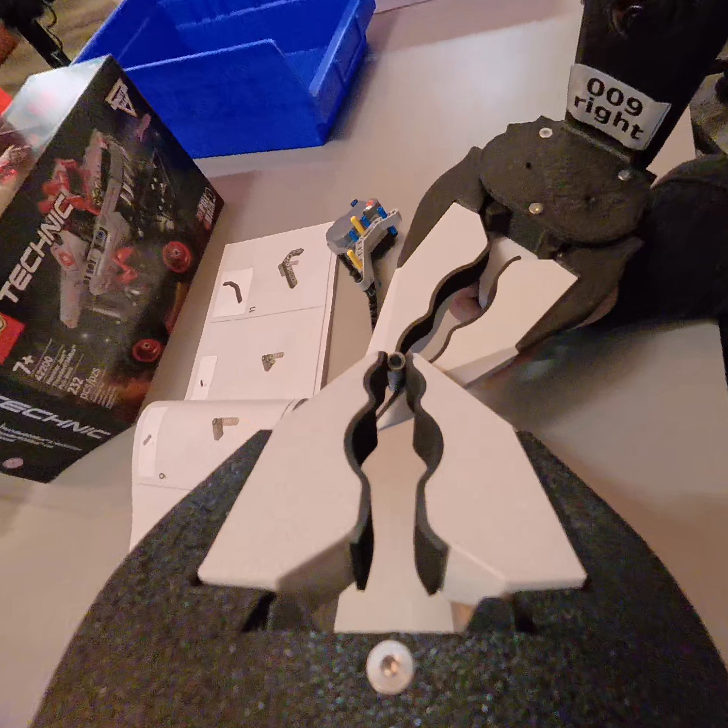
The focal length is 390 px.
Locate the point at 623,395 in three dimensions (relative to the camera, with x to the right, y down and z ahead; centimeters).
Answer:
(16.3, 2.0, 22.8)

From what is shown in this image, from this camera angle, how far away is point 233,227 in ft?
1.434

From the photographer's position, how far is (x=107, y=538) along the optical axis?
30.5cm

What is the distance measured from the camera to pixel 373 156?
1.366 feet

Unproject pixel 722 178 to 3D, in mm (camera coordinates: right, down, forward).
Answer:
(183, -93, 193)

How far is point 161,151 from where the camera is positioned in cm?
38.8

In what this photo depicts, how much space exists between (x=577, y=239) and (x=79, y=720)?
19.2 cm

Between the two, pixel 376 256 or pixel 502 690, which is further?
pixel 376 256

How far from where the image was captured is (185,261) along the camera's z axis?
409mm

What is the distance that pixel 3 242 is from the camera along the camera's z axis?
0.906 ft

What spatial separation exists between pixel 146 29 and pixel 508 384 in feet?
2.103

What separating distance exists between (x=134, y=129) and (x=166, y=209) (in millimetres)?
61

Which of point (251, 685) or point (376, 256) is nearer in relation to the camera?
point (251, 685)

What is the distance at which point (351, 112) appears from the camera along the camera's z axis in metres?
0.466

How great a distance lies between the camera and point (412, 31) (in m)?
0.506

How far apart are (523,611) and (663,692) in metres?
0.019

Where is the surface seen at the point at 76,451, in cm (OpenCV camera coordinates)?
(-23.7, 7.6, 34.3)

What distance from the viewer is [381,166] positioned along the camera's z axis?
405 millimetres

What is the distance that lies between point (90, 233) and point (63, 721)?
0.353m

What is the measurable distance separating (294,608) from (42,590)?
14.27 inches
